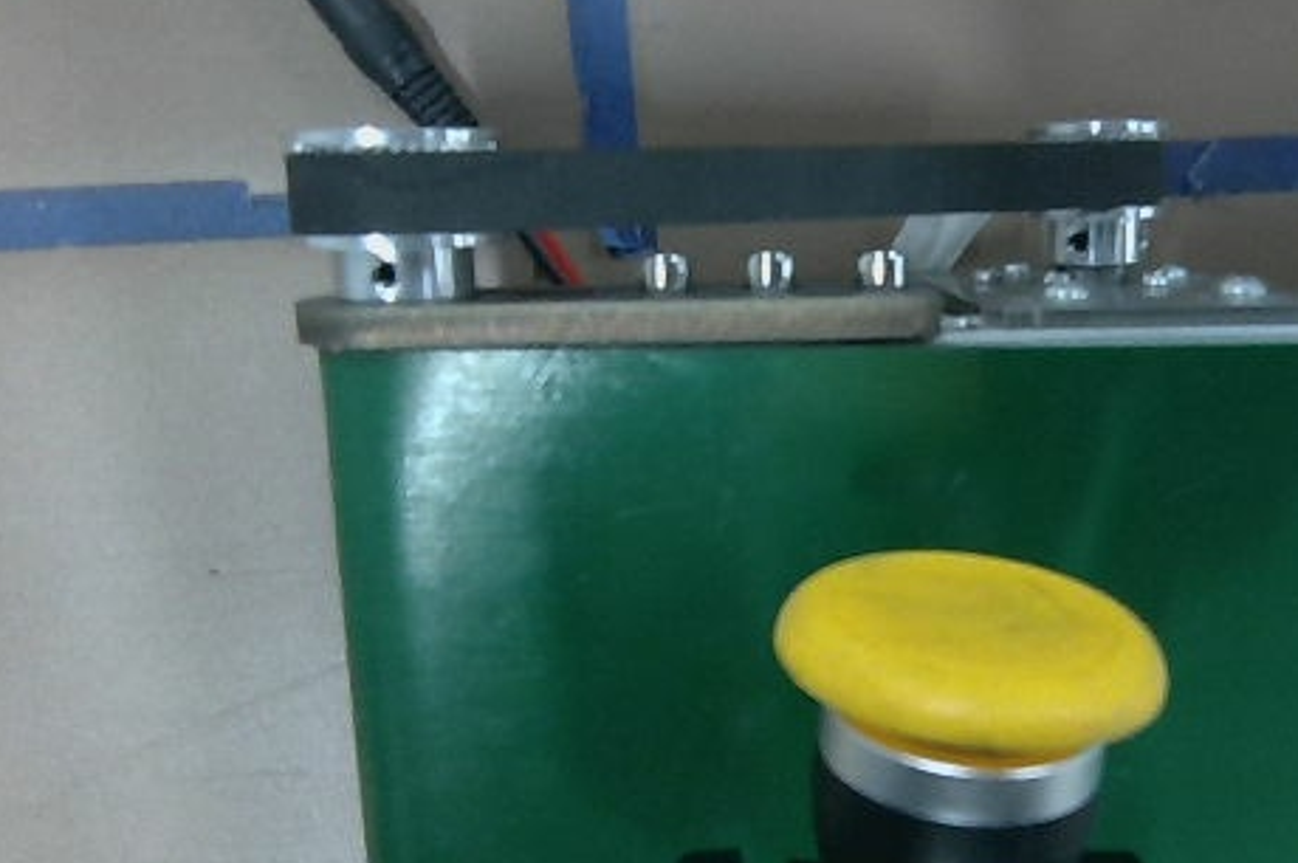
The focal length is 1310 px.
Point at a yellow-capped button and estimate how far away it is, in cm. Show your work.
Location: (986, 661)
Edge pixels: (778, 624), (1164, 692)
Size in the image = sqrt((1164 - 778)**2 + (692 - 624)**2) = 392 px
Actual size ~ 4.0 cm
Depth = focal length * actual size / size in the image = 1310 * 4.0 / 392 = 13.4 cm
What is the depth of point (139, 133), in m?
0.22
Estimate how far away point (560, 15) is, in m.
0.22
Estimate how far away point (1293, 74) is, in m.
0.24
